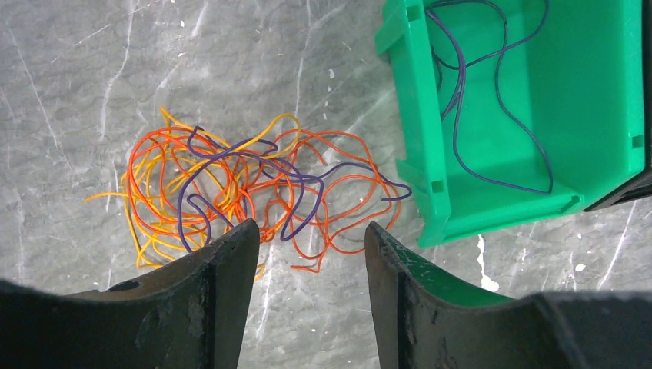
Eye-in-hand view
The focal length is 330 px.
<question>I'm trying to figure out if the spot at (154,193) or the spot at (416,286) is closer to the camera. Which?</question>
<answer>The spot at (416,286).</answer>
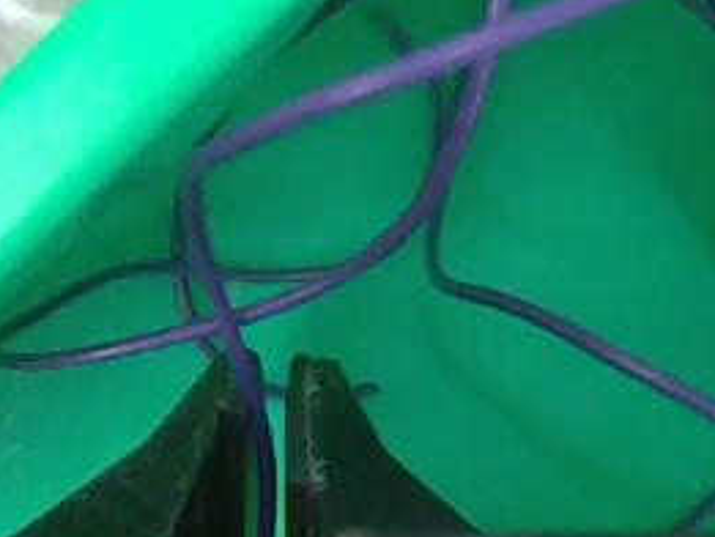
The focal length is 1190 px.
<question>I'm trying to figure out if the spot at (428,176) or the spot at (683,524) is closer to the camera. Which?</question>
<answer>The spot at (428,176).</answer>
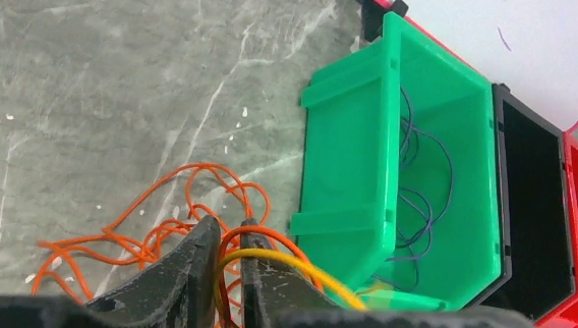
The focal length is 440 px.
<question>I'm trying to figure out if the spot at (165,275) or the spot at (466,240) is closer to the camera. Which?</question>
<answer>The spot at (165,275).</answer>
